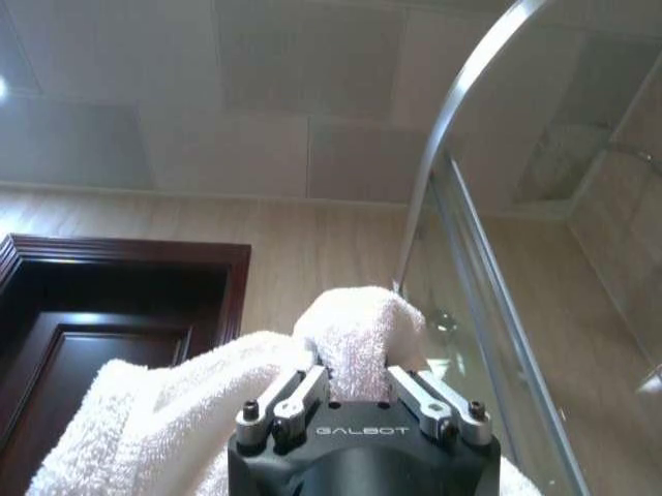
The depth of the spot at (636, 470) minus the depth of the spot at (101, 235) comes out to -23.6 centimeters.
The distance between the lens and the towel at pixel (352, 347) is 18.6 centimeters.
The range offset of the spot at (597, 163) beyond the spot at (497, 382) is 75.5 centimeters.
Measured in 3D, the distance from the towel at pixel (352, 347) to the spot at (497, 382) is 46.9 centimeters.
